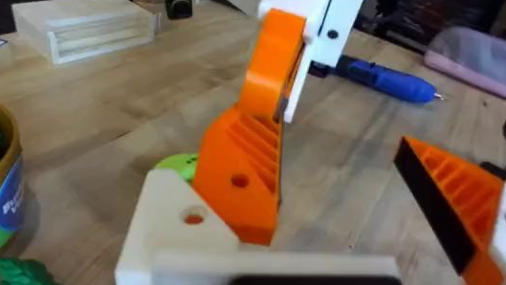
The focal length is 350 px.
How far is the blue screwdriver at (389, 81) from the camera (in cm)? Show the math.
Physical span ≈ 4.5 cm
Edges: (386, 93), (393, 69)
Span in pixels = √((393 - 386)² + (93 - 69)²) = 25 px
Distance = focal length · physical span / span in pixels = 350 · 4.5 / 25 = 63.0 cm
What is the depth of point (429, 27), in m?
1.86
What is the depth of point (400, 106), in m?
0.64
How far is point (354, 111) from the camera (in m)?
0.59
